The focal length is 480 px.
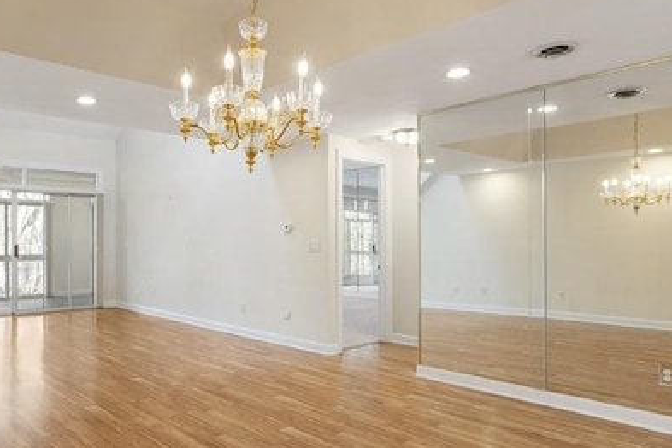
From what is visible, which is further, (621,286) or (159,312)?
(159,312)

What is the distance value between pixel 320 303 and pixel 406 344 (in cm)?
140

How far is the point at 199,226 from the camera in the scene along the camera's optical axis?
24.2ft

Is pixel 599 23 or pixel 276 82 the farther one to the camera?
pixel 276 82

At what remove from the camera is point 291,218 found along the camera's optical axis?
6.03m

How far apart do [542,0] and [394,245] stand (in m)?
3.94

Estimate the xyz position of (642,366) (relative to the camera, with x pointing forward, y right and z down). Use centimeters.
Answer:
(420, 232, 113)

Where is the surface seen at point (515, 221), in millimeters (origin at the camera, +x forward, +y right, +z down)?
(4954, 1639, -10)

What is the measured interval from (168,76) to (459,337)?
12.2ft

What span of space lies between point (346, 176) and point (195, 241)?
14.7 feet

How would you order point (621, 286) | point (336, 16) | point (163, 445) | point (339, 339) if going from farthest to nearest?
point (339, 339) → point (621, 286) → point (336, 16) → point (163, 445)

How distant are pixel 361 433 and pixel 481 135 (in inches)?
122

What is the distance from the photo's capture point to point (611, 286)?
4.46m

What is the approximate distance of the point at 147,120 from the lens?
5.13 m

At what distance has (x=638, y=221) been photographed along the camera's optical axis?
4336 mm

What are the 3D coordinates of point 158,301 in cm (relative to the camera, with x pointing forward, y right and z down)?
(821, -321, 140)

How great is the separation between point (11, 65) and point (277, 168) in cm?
337

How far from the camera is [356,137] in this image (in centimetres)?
603

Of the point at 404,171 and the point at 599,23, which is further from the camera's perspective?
the point at 404,171

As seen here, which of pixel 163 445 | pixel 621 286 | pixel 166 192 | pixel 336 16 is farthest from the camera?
pixel 166 192

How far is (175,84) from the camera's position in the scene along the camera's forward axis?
4.05 m

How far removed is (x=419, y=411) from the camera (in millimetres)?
3924

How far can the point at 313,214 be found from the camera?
5.78m
